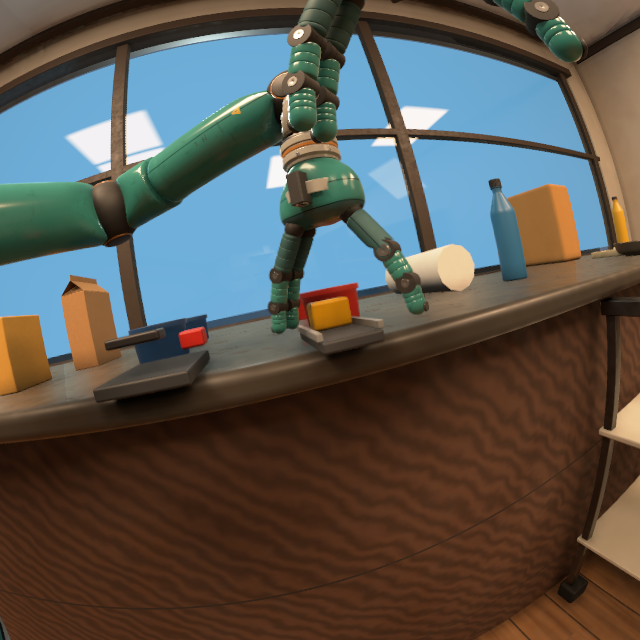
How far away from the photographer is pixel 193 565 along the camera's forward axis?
0.36 meters

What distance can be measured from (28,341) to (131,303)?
82.0 cm

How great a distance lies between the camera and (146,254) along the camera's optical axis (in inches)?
53.09

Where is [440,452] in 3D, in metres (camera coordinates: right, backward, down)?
(0.178, -0.434, 0.195)

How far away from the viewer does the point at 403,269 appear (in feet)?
0.89

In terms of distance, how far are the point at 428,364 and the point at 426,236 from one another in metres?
1.23

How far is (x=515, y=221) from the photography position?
68.0 centimetres

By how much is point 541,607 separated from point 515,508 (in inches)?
20.89

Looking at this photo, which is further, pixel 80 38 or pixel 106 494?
pixel 80 38

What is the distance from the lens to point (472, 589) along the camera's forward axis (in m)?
0.48

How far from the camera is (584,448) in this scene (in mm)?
525

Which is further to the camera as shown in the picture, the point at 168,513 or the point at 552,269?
the point at 552,269

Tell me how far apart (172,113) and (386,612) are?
6.685ft

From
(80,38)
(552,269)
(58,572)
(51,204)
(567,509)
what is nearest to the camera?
(51,204)

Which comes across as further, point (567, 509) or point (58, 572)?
point (567, 509)

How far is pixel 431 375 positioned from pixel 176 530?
1.368 ft

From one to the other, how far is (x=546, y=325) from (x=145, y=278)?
58.86 inches

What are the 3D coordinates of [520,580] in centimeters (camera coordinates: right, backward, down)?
(49.7, -52.1, 64.5)

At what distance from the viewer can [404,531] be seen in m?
0.43

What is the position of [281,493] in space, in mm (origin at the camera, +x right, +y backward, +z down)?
(-51, -388, 228)

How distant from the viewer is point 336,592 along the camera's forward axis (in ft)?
1.36

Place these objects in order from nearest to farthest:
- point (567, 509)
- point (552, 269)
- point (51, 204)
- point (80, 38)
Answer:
point (51, 204) → point (567, 509) → point (552, 269) → point (80, 38)

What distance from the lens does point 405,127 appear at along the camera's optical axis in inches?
57.54
